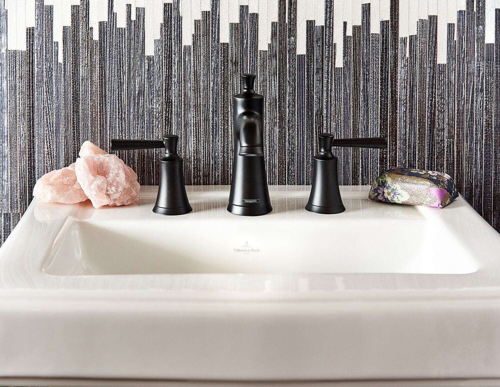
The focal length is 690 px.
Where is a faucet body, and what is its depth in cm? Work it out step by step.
Position in the image: (248, 154)
Edge pixels: (247, 74), (249, 215)
Span in the image = sqrt((249 - 247)^2 + (215 - 74)^2) = 141 px
Physical span: about 18.4 cm
Depth = focal length * physical span / span in the image = 690 * 18.4 / 141 = 90.0 cm
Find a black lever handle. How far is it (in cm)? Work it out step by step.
Position in the image: (147, 144)
Edge pixels: (111, 145), (177, 142)
Span in the image = sqrt((177 - 111)^2 + (145 - 142)^2) = 66 px
Physical span: about 8.7 cm
Depth = focal length * physical span / span in the image = 690 * 8.7 / 66 = 91.0 cm
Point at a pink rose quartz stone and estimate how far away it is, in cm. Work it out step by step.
Position in the image: (107, 180)
Edge pixels: (75, 162), (138, 198)
Span in the image = sqrt((138 - 75)^2 + (198 - 162)^2) = 73 px
Physical span: about 9.8 cm
Depth = focal length * physical span / span in the image = 690 * 9.8 / 73 = 92.6 cm
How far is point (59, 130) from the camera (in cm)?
103.1
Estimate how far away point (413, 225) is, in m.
0.90
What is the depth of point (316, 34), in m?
1.02
